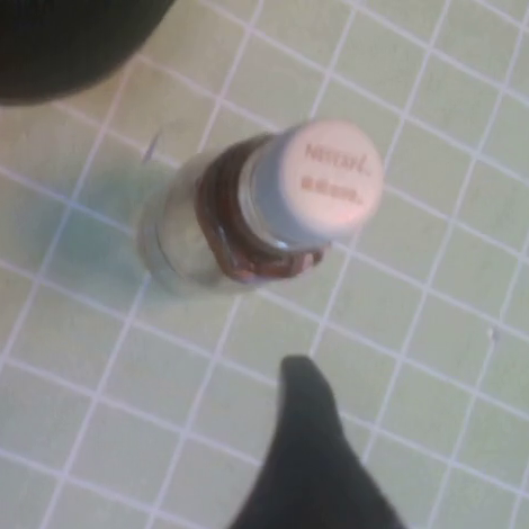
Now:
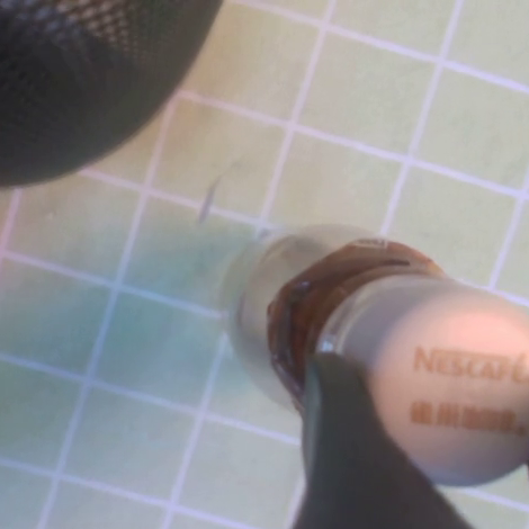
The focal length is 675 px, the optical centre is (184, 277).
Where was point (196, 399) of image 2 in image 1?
[127, 302]
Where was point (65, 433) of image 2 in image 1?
[14, 320]
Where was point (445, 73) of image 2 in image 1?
[332, 80]
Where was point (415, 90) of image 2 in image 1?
[311, 88]
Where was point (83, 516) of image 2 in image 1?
[22, 390]
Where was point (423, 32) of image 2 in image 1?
[320, 47]
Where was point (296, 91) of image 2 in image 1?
[226, 74]
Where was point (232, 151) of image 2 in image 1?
[174, 110]
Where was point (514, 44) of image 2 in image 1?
[381, 67]
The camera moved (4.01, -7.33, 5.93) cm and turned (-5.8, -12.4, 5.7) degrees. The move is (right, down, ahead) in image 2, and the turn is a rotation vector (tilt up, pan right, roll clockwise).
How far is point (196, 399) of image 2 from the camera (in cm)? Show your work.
In image 1: (127, 302)
Lens distortion: small
With the camera's turn undone = (127, 302) rotated by (5.8, 12.4, -5.7) degrees = (273, 232)
Shift in y = 232 - 399 = -167 px
Pixels from centre = 232 - 277 = -45 px
Depth = (focal length · move down - pixels from centre · move ahead) / shift = (675 · (-7.33) - (-45) · 5.93) / (-167) = (-4947.75 - (-266.85)) / (-167) = -4680.9 / (-167) = 28.0 cm
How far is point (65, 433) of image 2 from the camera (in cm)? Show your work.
In image 1: (14, 320)
Lens distortion: small
With the camera's turn undone = (14, 320) rotated by (5.8, 12.4, -5.7) degrees = (165, 260)
Shift in y = 260 - 433 = -173 px
Pixels from centre = 260 - 277 = -17 px
Depth = (focal length · move down - pixels from centre · move ahead) / shift = (675 · (-7.33) - (-17) · 5.93) / (-173) = (-4947.75 - (-100.81)) / (-173) = -4846.94 / (-173) = 28.0 cm
